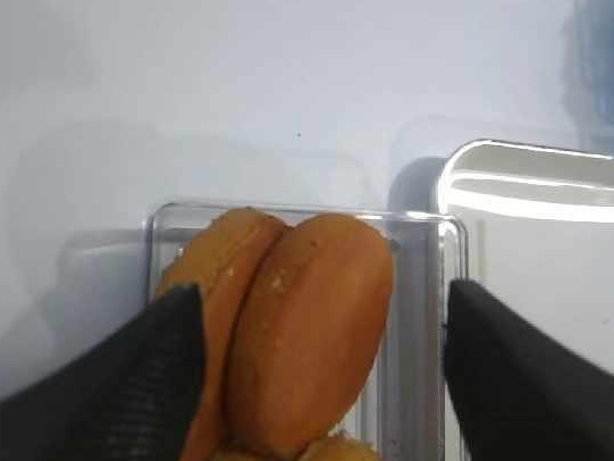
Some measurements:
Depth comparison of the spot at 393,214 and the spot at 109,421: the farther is the spot at 393,214.
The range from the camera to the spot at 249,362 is 18 centimeters.
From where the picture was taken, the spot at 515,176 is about 31 centimeters away.
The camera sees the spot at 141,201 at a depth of 25 centimeters.
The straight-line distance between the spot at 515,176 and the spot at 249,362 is 20 centimeters.
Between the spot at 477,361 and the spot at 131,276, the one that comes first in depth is the spot at 477,361.
